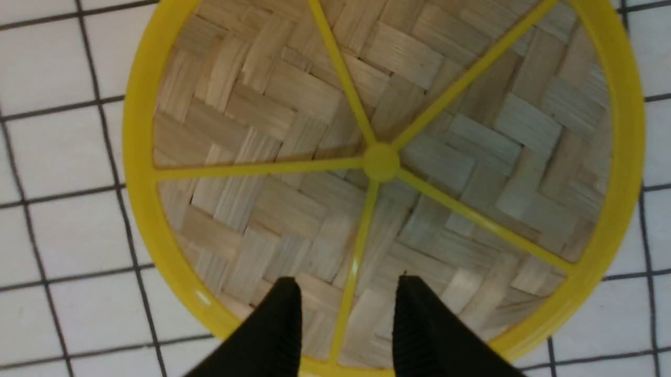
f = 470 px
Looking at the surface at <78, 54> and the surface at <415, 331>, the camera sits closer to the surface at <415, 331>.
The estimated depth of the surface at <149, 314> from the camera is 8.1 inches.
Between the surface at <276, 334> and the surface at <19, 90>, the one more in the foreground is the surface at <276, 334>.
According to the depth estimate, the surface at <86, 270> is 7.8 inches from the camera.
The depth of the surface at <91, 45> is 7.1 inches.
